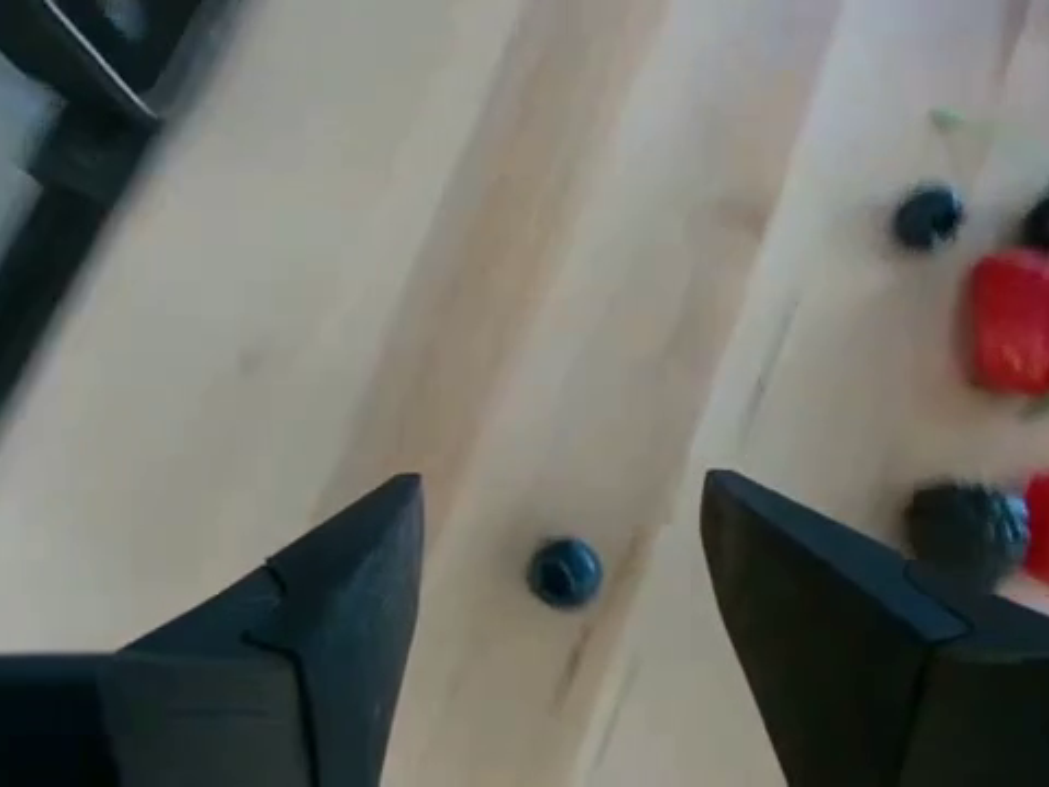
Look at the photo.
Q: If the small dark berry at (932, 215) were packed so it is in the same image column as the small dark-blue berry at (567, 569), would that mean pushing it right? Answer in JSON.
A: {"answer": "no"}
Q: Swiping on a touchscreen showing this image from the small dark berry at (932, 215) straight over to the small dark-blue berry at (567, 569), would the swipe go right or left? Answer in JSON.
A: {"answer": "left"}
